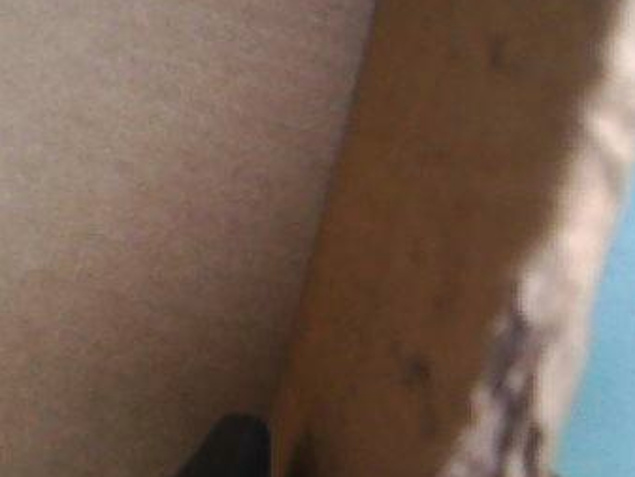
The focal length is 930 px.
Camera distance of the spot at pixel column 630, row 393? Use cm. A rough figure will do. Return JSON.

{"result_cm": 16}

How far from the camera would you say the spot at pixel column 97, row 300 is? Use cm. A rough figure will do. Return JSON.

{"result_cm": 15}

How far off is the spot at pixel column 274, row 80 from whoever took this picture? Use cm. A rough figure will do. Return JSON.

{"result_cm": 14}

